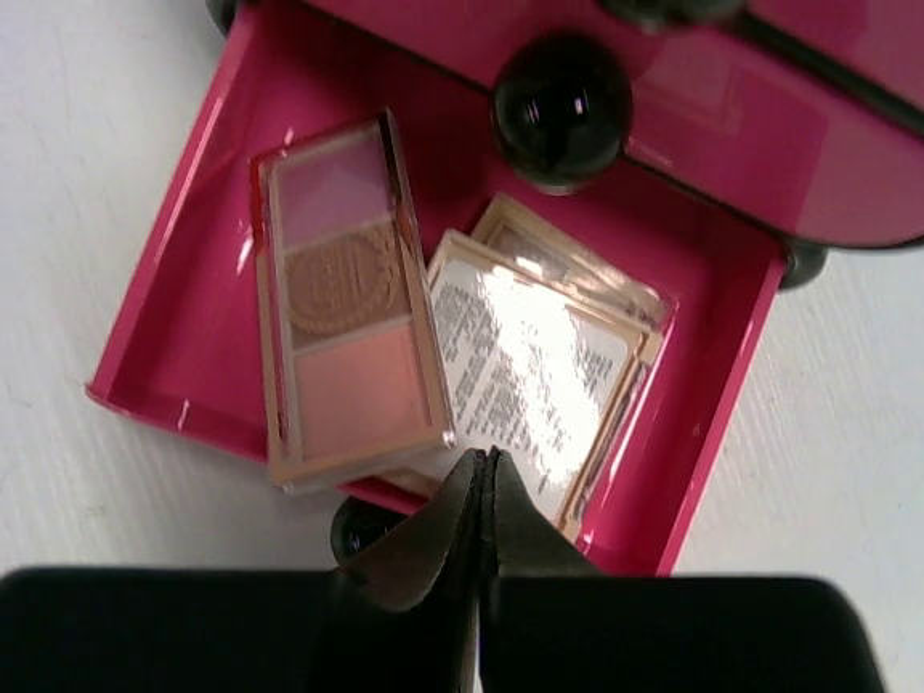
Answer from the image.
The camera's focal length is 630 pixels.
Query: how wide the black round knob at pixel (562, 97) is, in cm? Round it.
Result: approx. 3 centimetres
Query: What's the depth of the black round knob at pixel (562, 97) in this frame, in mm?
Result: approx. 122 millimetres
